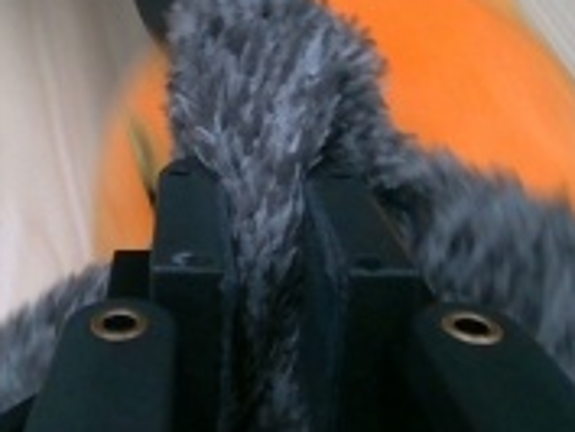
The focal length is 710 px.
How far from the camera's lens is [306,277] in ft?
0.281

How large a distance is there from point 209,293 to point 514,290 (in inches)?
1.61

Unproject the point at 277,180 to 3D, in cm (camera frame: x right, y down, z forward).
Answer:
(-0.1, -0.4, 8.8)

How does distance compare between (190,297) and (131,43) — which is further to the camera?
(131,43)

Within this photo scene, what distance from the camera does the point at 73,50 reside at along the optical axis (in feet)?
0.827

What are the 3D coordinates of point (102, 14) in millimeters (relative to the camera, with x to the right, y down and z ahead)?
(-73, -79, 266)

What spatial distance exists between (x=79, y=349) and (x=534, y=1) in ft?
1.025

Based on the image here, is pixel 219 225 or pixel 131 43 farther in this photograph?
pixel 131 43

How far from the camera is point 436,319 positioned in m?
0.073

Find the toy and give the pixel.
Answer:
(482, 79)

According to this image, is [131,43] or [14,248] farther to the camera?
[131,43]

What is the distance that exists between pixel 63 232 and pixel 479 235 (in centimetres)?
14.9

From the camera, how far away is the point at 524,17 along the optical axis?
32.0 cm

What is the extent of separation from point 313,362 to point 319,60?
0.043 m

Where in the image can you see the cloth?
(274, 79)

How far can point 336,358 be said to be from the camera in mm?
76

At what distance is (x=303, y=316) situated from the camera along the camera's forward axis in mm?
86

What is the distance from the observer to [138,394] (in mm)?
58

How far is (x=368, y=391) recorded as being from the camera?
7.7cm
